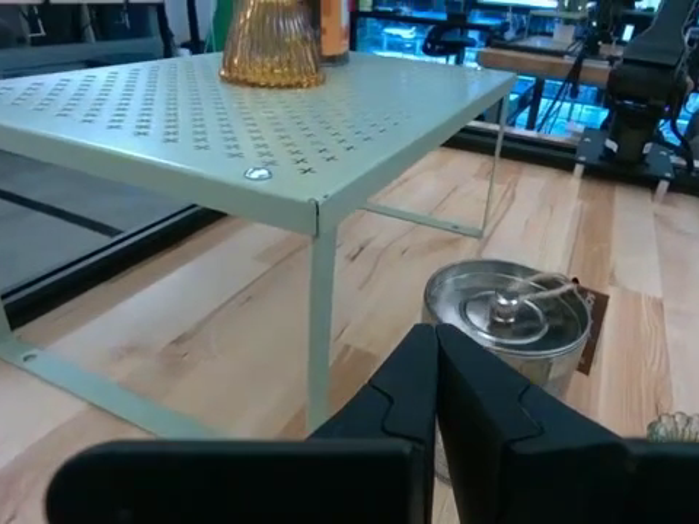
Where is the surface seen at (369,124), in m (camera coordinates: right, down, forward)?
(0.010, -0.065, 0.223)

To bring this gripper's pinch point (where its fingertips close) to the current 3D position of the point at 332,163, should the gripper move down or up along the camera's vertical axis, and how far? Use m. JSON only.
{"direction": "up", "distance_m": 0.056}

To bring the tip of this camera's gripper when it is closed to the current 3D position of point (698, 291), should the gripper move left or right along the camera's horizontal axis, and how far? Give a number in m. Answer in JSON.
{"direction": "right", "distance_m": 0.282}

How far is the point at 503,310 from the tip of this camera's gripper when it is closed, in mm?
109

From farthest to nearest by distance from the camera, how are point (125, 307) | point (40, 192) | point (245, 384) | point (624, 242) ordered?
point (40, 192), point (624, 242), point (125, 307), point (245, 384)

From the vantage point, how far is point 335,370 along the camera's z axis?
0.970 ft

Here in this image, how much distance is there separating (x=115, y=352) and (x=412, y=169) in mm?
425

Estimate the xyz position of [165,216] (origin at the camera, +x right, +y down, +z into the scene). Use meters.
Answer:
(-0.161, -0.040, 0.431)

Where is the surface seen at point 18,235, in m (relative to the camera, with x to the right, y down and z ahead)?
(-1.464, -0.119, 2.223)

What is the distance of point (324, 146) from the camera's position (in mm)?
190

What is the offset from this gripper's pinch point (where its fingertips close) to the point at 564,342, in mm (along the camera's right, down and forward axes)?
(72, 15, 87)

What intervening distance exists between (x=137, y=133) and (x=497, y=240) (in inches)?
13.68

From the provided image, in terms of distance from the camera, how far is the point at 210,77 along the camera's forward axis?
11.95 inches

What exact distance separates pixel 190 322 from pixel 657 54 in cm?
59.7

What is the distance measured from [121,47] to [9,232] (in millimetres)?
1381

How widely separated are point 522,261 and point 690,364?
158 mm

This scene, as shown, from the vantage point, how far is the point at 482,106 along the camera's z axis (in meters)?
0.300

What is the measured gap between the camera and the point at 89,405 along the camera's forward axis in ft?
0.887

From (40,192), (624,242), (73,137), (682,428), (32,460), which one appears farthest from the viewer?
(40,192)

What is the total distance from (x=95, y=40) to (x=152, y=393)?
10.806 feet

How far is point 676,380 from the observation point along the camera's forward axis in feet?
0.945

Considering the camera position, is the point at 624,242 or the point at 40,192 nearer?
the point at 624,242

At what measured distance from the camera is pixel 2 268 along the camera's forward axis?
198.5 cm

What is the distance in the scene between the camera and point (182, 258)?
407 mm

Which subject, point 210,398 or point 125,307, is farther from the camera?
point 125,307

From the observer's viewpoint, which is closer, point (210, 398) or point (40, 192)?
point (210, 398)

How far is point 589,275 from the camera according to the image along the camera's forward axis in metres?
0.400
